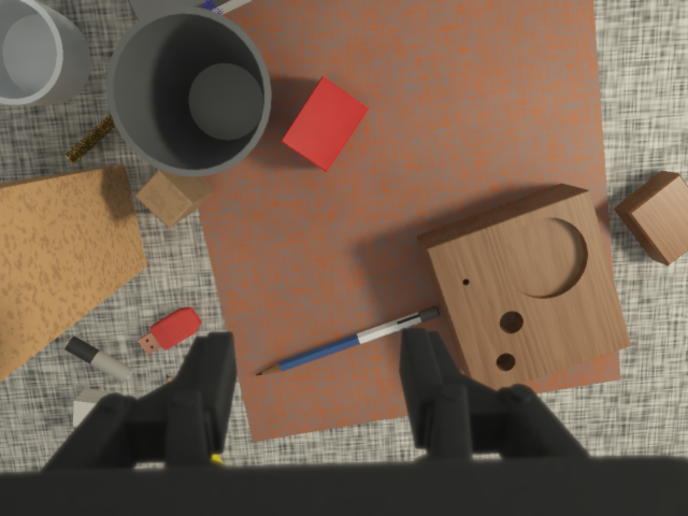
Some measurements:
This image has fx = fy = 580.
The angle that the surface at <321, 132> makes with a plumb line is 90 degrees.
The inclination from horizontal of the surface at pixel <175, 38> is 83 degrees.
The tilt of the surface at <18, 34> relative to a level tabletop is 0 degrees.
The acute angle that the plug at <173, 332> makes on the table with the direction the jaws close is 31 degrees.
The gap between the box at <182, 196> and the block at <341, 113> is 0.054 m.
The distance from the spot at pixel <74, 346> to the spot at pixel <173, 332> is 0.065 m.
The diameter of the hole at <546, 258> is 0.048 m.
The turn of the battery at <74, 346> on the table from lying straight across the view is 33 degrees.
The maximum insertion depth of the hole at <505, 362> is 0.015 m.
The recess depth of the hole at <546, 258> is 0.006 m.
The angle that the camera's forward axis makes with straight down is 13 degrees.
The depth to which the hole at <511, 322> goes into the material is 0.013 m.
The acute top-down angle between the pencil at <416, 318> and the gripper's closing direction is 20 degrees.
